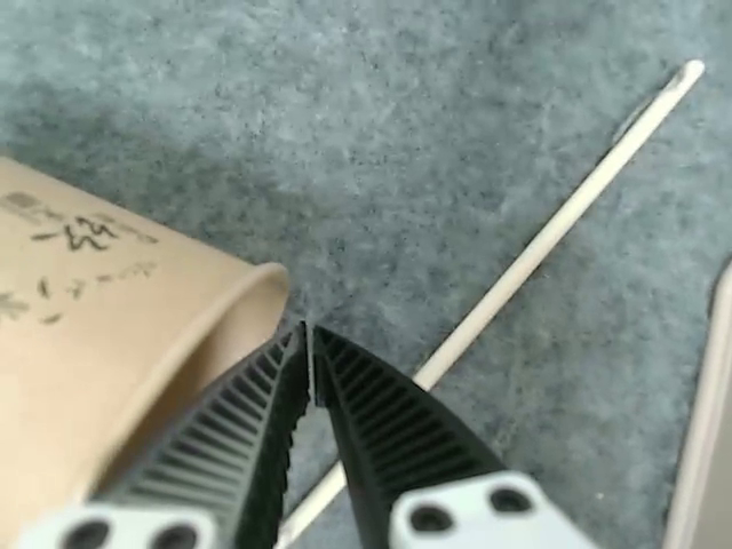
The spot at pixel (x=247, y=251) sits 149 mm from the camera.
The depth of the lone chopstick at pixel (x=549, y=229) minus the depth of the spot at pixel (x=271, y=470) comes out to 65 mm.
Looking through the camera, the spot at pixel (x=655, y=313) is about 162 mm away.
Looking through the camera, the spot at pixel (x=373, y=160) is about 149 mm away.
